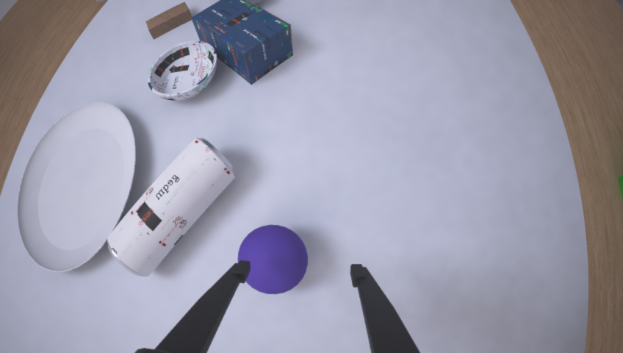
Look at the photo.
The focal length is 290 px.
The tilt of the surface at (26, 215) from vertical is 55 deg.
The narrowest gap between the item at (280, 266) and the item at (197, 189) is 5 cm.
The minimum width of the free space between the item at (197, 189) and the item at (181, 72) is 7 cm.
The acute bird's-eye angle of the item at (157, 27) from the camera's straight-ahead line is 59 deg.
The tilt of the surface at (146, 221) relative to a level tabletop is 16 deg.
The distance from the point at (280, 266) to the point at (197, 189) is 10 cm.
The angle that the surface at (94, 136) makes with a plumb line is 90 deg.
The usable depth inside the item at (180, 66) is 2 cm.
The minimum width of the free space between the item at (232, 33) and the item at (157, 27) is 7 cm.
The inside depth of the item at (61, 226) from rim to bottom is 2 cm.
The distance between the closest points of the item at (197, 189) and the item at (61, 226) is 1 cm.
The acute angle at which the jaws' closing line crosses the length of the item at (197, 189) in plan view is 53 deg.
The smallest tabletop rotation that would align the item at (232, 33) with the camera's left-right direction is 45 deg.
